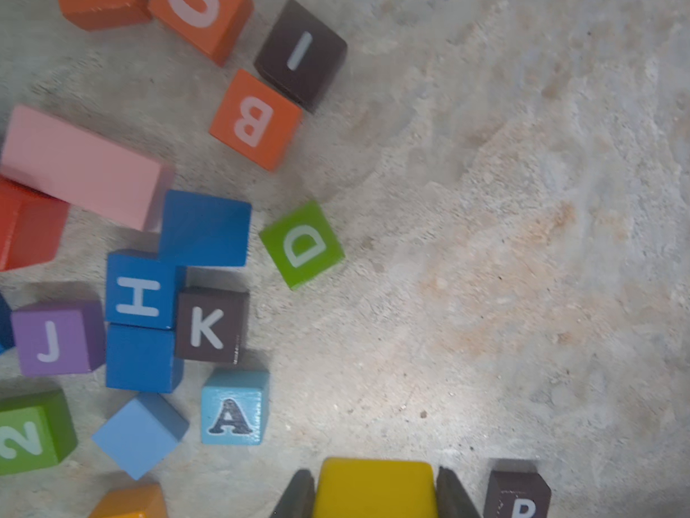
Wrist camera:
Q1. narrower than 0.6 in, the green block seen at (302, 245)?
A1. Nope.

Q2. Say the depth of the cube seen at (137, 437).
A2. Approximately 17.8 cm.

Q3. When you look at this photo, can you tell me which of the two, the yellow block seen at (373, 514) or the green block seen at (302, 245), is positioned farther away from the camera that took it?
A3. Farther: the green block

